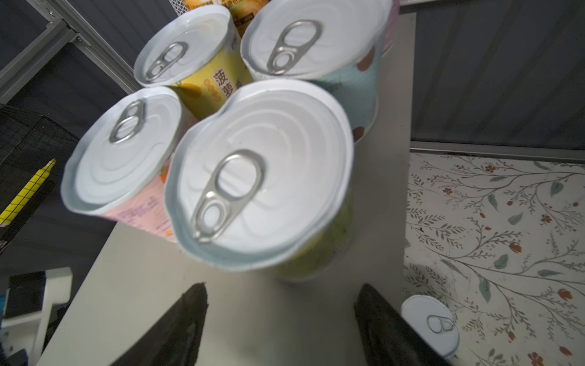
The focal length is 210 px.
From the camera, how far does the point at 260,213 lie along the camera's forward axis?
68mm

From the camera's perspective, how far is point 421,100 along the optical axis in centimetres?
41.5

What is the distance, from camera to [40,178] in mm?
375

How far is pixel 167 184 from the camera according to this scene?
8.5 cm

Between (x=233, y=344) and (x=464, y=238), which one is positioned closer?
(x=233, y=344)

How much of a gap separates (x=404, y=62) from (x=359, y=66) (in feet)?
0.31

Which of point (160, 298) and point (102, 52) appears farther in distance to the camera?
point (102, 52)

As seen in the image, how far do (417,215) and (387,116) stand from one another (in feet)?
1.22

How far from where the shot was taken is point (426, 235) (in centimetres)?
40.4

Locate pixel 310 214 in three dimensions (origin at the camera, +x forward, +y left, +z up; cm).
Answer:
(6.3, -0.9, -1.0)

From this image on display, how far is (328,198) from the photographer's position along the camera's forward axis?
0.205 feet

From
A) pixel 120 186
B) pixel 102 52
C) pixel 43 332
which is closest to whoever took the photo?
pixel 120 186

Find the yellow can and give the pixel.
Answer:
[262,177]

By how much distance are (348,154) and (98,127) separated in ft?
0.49

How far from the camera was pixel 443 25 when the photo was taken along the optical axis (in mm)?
301

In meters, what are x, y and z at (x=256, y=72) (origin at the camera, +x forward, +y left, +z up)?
(0.099, 0.012, 0.048)

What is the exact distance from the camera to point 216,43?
0.12m

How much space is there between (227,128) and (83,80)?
2.283 feet
